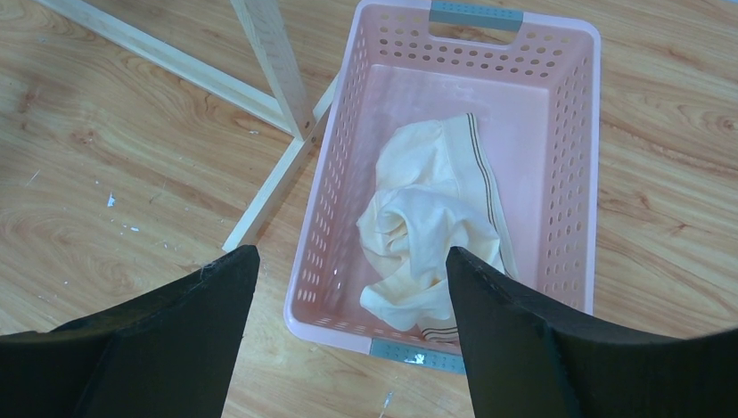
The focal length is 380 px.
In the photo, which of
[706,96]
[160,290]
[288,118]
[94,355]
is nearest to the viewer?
[94,355]

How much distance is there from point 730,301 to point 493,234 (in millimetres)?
243

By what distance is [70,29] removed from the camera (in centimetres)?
44.4

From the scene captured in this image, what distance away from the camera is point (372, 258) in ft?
1.130

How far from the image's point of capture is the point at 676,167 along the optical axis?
0.371 metres

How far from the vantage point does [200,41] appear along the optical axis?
17.05 inches

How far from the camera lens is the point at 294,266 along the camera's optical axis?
0.902 ft

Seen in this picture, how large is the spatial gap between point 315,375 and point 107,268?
8.88 inches

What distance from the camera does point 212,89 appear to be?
38.9cm

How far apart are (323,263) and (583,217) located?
211mm

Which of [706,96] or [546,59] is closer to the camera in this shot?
[546,59]

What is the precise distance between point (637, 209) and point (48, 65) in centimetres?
64.8

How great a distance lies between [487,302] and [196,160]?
0.367m

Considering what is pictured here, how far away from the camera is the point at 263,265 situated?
36.1 centimetres

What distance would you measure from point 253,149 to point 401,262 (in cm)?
19.5

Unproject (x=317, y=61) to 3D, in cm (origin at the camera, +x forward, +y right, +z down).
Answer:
(42.0, -5.6, -16.3)

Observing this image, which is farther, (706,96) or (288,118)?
(706,96)

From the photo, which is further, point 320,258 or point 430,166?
point 430,166

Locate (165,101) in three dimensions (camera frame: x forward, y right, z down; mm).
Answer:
(413, -222, -118)

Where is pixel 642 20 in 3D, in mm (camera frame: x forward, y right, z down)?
(416, 301, -208)

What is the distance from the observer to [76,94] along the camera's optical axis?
0.420 m

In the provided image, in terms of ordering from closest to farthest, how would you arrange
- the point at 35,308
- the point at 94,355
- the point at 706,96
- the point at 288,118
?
1. the point at 94,355
2. the point at 288,118
3. the point at 35,308
4. the point at 706,96

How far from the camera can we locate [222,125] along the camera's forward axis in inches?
15.85
